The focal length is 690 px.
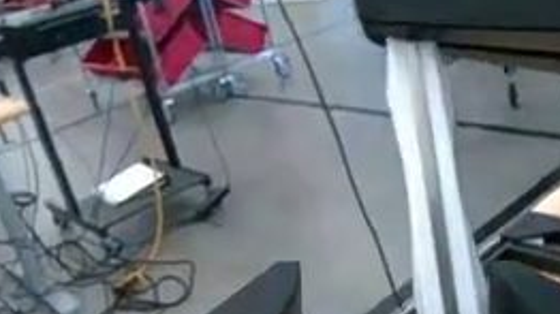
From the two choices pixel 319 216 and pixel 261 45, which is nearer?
pixel 319 216

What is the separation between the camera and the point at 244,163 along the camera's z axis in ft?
11.949

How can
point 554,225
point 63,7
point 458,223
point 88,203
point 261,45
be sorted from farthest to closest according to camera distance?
point 261,45 > point 88,203 > point 63,7 > point 554,225 > point 458,223

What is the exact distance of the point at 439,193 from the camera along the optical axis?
99 mm

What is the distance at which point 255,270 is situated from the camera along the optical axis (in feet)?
8.492

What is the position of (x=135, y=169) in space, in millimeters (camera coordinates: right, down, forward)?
(-655, 61, 3250)

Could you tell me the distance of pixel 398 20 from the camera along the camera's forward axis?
0.099m

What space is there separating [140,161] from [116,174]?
0.207 meters

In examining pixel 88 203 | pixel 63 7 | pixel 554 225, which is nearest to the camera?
pixel 554 225

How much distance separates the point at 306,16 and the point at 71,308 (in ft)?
12.867

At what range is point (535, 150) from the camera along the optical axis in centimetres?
304.5

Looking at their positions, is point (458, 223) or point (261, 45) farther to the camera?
point (261, 45)

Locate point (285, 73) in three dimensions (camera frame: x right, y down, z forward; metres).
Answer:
(0.049, -0.597, 5.024)

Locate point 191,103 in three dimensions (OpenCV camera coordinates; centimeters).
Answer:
(-58.4, -35.6, 473.4)

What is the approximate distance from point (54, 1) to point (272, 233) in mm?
1225

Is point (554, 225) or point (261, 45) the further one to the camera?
point (261, 45)

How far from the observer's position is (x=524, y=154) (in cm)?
301.8

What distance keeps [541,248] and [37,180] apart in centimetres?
277.3

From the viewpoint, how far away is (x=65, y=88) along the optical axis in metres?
4.765

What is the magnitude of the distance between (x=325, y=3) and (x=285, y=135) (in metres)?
2.377

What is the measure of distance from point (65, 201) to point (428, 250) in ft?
10.207

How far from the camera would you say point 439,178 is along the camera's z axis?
0.099m

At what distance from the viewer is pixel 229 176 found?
11.559 ft
